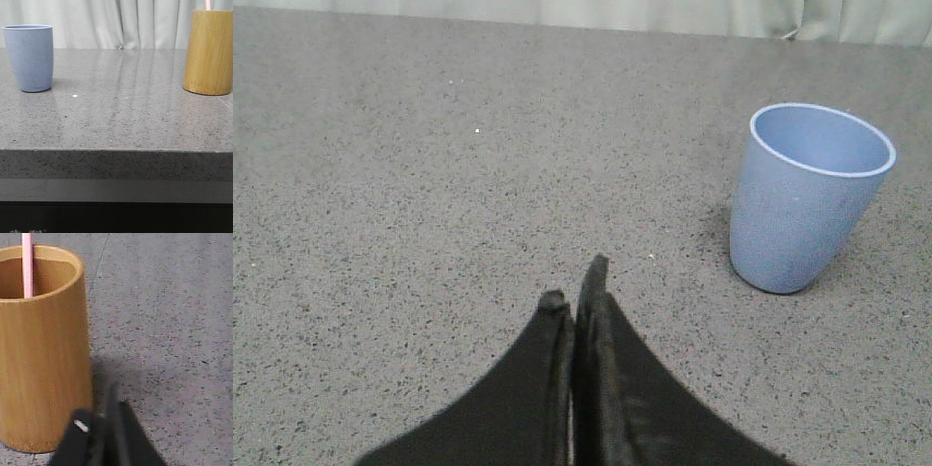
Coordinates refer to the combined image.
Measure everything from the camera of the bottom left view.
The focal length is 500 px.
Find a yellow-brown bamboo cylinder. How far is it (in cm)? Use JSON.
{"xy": [30, 355], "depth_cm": 31.4}
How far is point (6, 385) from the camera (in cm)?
33.0
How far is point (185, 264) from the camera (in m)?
0.59
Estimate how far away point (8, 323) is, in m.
0.30
